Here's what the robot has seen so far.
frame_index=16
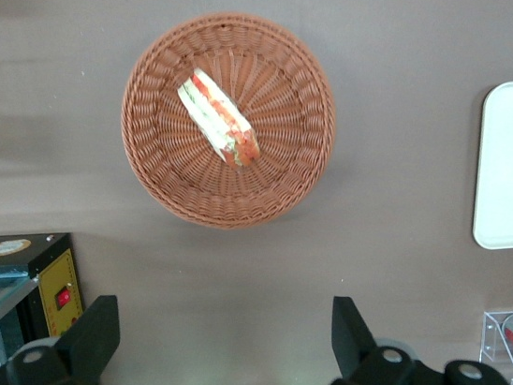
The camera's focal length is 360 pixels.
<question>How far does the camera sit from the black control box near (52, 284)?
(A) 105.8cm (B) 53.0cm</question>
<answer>(B)</answer>
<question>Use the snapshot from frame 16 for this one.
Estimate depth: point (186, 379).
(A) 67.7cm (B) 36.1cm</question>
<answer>(A)</answer>
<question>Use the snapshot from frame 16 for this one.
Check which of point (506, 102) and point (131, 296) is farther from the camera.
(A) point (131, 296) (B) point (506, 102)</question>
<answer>(A)</answer>
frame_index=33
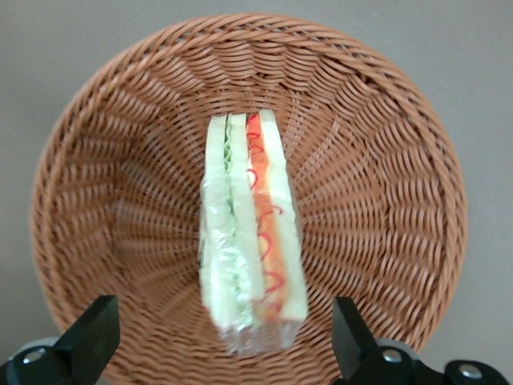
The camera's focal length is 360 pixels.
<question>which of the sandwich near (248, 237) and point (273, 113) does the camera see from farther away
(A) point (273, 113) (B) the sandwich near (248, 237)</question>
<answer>(A)</answer>
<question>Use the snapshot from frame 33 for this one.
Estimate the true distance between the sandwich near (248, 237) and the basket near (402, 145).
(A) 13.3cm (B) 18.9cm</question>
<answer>(A)</answer>
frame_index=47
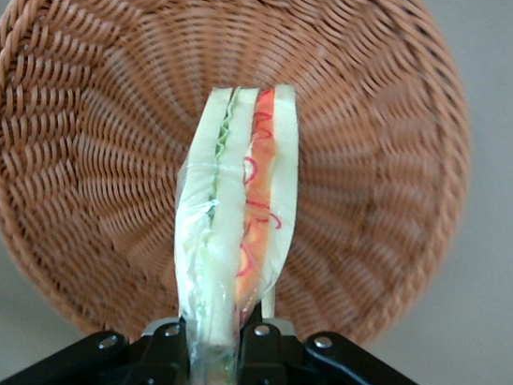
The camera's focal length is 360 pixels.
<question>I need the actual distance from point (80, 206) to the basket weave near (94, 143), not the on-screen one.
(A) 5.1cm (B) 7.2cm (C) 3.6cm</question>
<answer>(A)</answer>
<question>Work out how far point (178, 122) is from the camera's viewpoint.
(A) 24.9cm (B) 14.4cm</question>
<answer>(A)</answer>
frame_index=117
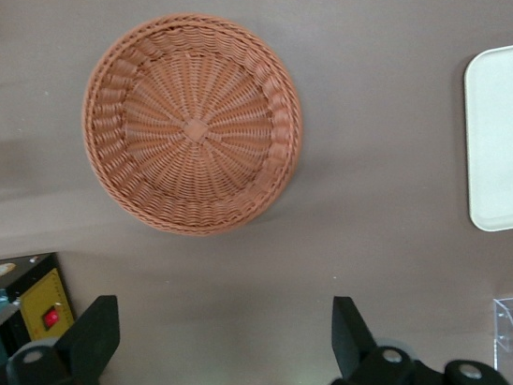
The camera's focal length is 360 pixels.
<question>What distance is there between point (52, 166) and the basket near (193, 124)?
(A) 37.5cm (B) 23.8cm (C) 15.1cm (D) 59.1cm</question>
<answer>(B)</answer>
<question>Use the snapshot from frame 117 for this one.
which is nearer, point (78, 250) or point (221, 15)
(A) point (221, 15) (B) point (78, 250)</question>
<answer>(A)</answer>
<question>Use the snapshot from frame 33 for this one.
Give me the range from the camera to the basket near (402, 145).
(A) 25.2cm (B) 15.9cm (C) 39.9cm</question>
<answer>(A)</answer>
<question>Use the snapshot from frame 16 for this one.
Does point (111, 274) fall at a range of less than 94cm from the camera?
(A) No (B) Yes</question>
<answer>(B)</answer>
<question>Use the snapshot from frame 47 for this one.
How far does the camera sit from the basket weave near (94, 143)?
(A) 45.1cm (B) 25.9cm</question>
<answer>(B)</answer>
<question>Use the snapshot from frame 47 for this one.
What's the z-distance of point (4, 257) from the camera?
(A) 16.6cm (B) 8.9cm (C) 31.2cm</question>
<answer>(C)</answer>
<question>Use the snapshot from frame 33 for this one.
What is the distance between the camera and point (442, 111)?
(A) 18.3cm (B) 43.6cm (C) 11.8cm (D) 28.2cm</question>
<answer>(D)</answer>
